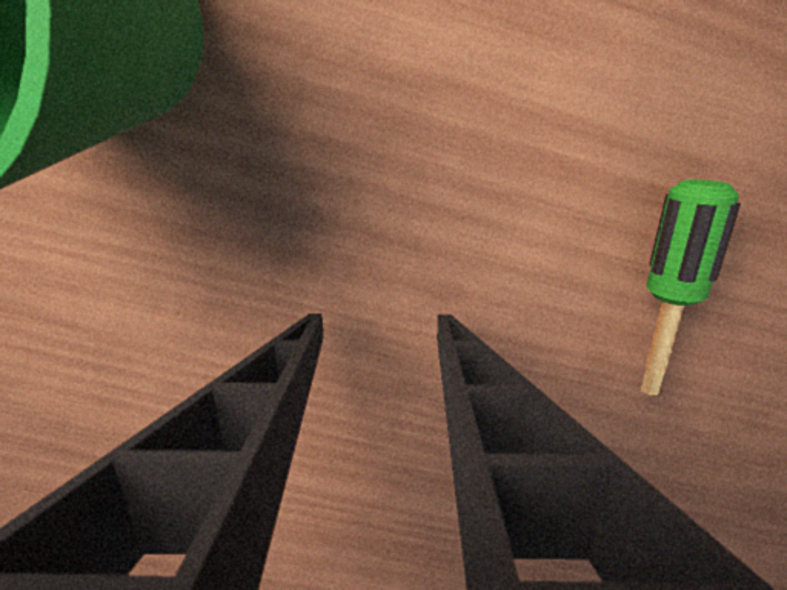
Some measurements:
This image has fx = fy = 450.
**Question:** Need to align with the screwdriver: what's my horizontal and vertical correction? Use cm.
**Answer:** Right by 9.8 cm; up by 2.5 cm.

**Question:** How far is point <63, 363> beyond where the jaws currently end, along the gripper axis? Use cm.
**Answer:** About 1.6 cm.

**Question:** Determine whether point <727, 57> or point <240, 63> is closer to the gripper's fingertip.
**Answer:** Point <240, 63>.

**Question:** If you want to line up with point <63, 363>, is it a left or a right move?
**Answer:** Left.

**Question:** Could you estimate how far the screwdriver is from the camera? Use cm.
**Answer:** About 14.2 cm.

